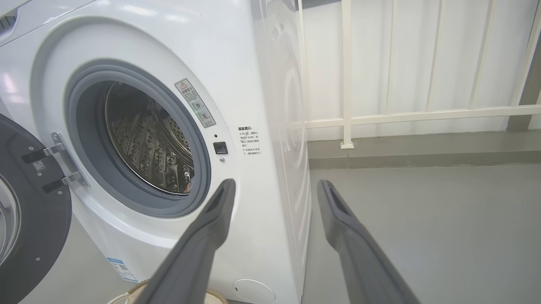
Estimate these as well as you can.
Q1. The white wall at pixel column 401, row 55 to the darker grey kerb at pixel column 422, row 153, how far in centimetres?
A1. 48.9 cm or so.

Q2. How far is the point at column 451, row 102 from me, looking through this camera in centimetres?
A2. 100.4 cm from the camera.

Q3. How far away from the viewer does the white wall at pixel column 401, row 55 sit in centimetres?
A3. 97.2 cm.

